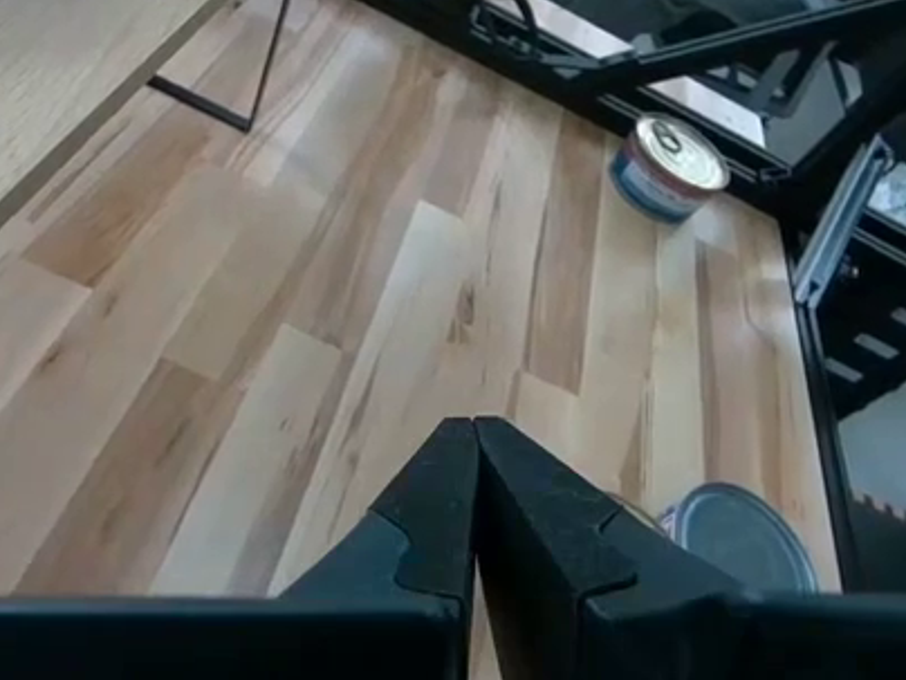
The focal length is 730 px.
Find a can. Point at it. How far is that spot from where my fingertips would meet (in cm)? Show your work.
Where the fingertips would meet: at (480, 454), depth: about 11.0 cm
Can: at (669, 167), depth: about 56.5 cm
Ahead = object depth - fingertip depth = 56.5 - 11.0 = 45.5 cm
Right of the fingertips: about 19.0 cm
Down from the fingertips: about -14.4 cm
Straight-line distance = sqrt(ahead^2 + right^2 + down^2) = sqrt(45.5^2 + 19.0^2 + (-14.4)^2) = 51.4 cm
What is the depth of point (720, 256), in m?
0.595
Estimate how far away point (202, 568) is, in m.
0.300
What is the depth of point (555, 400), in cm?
42.9
